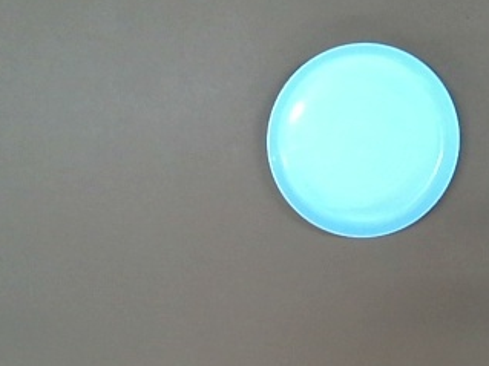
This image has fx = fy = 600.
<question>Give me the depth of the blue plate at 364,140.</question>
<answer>58.3 centimetres</answer>
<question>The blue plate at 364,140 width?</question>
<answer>18.5 centimetres</answer>
